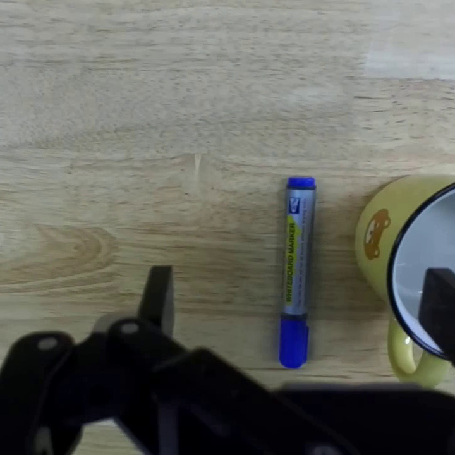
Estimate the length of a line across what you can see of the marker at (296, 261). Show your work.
Physical size ≈ 12.8 cm
Edges: (292, 368), (301, 176)
Size in the image = √((301 − 292)² + (368 − 176)²) = 192 px
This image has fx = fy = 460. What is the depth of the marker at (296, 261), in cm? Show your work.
Distance = focal length × physical size / size in the image = 460 × 12.8 / 192 = 30.7 cm
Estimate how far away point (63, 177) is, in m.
0.307
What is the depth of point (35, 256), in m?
0.317
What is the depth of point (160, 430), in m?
0.099
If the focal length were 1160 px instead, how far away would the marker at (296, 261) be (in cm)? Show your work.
Distance = focal length × physical size / size in the image = 1160 × 12.8 / 192 = 77.3 cm
